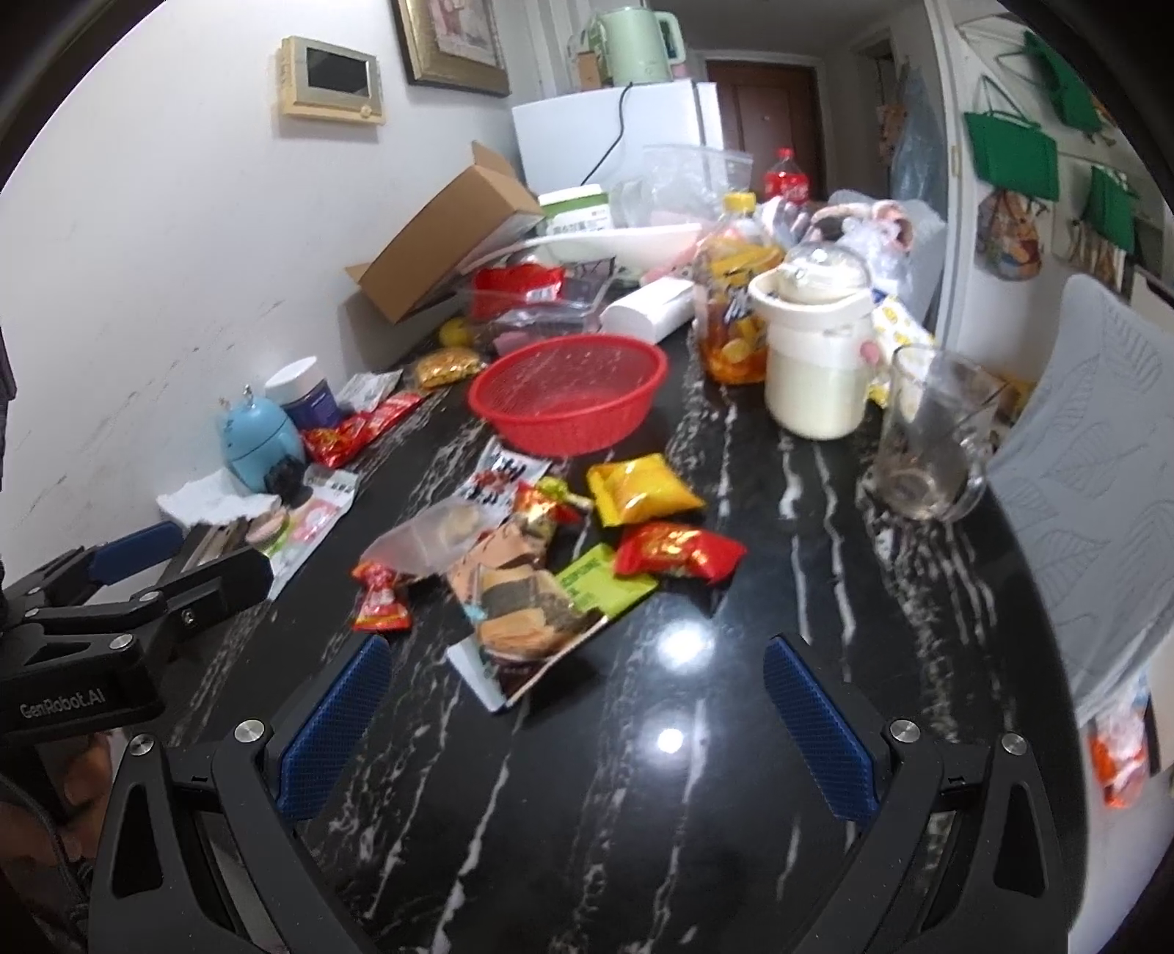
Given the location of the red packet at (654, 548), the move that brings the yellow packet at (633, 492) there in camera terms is 10mm right, 35mm down and 25mm back.
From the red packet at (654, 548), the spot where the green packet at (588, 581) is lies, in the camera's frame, 40mm left, 21mm down and 4mm forward.
